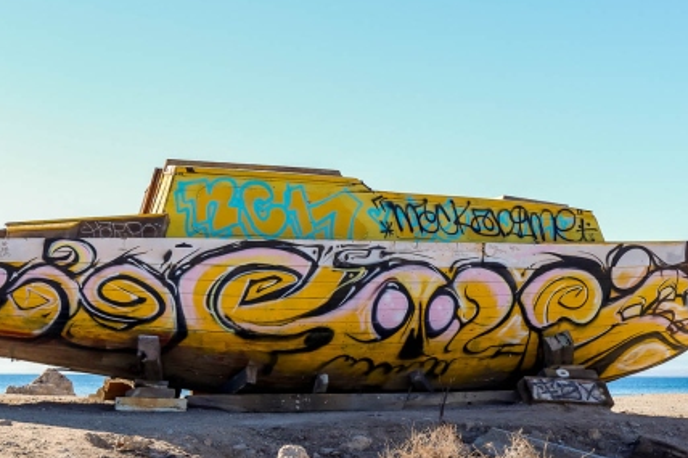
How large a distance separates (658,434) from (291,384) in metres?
4.87

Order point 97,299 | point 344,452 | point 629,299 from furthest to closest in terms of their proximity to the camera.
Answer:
point 629,299 > point 97,299 > point 344,452

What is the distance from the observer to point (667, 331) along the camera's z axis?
1650 centimetres

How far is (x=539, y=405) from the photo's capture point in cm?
1472

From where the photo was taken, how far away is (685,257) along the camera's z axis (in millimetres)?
16305

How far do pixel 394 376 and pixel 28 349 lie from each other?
498cm

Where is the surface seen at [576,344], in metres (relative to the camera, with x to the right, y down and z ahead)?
(3.33, 1.67, 15.83)

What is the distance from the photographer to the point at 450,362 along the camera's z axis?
50.1ft

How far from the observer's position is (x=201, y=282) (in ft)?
45.5

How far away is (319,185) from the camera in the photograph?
15167 millimetres

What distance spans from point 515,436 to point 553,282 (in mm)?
5209

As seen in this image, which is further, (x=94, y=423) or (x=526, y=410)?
(x=526, y=410)

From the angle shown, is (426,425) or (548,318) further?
(548,318)

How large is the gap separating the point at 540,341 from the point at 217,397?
470 cm

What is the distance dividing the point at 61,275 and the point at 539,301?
258 inches

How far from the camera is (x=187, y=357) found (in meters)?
14.2

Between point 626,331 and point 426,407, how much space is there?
346cm

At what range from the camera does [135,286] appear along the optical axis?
13.6 metres

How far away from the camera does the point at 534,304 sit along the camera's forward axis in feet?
50.5

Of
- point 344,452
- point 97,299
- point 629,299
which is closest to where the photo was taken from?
point 344,452

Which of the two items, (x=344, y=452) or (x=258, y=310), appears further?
(x=258, y=310)

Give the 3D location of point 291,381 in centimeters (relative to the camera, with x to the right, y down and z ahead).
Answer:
(-71, 208, 1481)

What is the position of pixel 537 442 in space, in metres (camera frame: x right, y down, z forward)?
(2.04, 2.25, 11.52)
